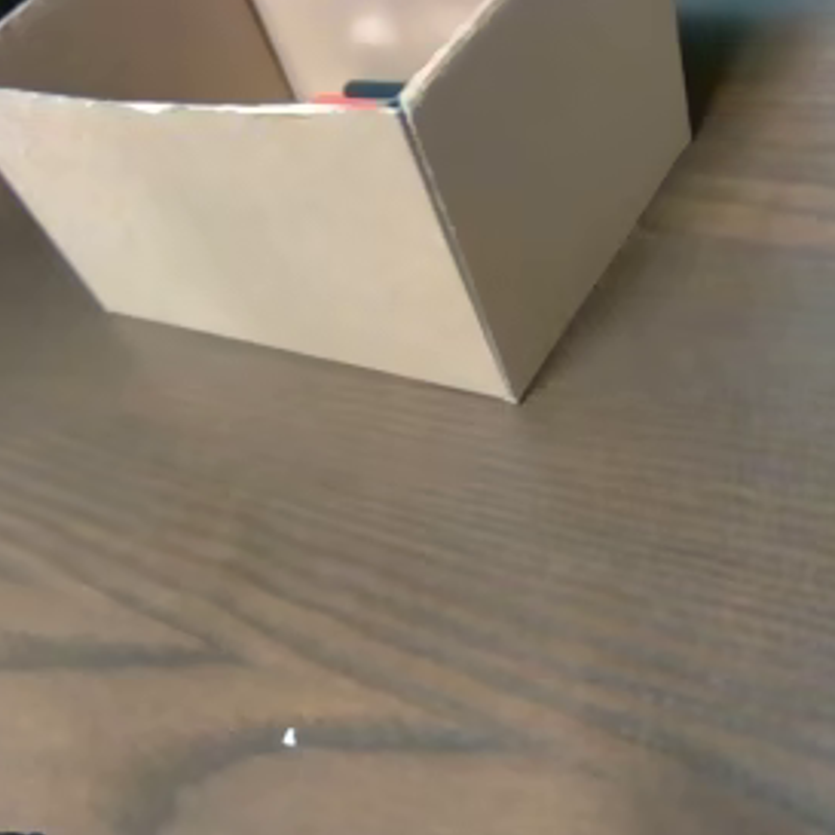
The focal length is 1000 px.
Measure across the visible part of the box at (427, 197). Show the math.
Real span: about 21.2 cm
Edge pixels: (22, 197), (649, 197)
Span in pixels = 649 - 22 = 627 px
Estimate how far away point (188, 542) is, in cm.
30.1
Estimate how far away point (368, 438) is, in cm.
30.7
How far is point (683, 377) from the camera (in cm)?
28.7
